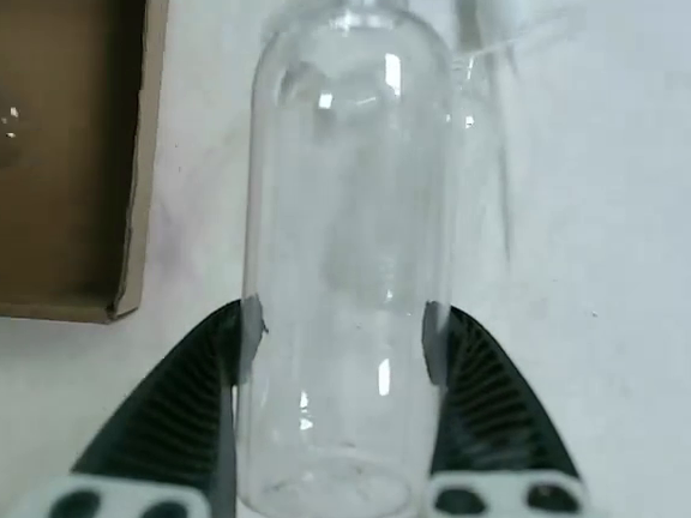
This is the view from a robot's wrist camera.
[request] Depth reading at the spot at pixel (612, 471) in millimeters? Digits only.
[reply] 269
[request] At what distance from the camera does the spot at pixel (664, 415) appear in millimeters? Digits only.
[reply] 275
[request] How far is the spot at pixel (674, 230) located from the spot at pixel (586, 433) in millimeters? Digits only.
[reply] 115
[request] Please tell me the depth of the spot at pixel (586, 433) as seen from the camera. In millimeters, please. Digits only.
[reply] 268
